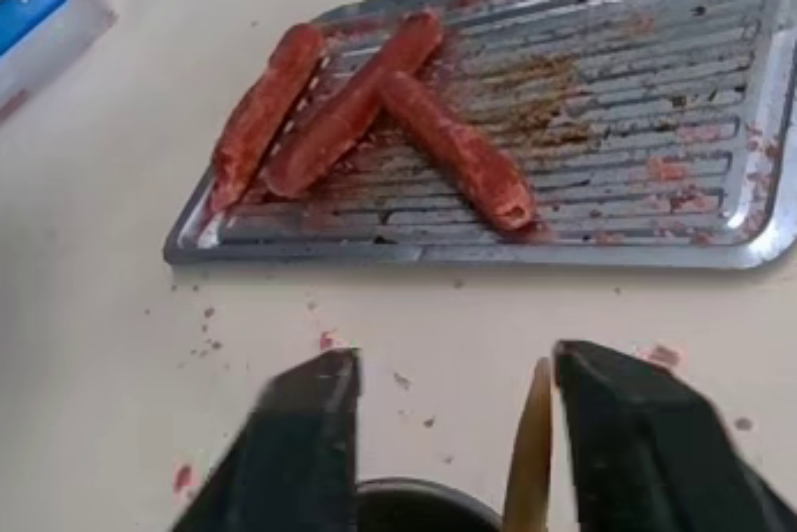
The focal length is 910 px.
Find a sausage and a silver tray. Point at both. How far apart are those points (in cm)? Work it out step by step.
Sausage: at (342, 118), depth ≈ 32.8 cm
Silver tray: at (648, 65), depth ≈ 28.5 cm
Offset across the image ≈ 10.0 cm
Depth offset = 32.8 - 28.5 = 4.3 cm
Total distance = √(offset across the image² + depth offset²) = √(10.0² + 4.3²) = 10.9 cm
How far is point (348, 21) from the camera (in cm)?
38.2
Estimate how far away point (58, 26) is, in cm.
52.4
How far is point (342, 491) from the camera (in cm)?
7.3
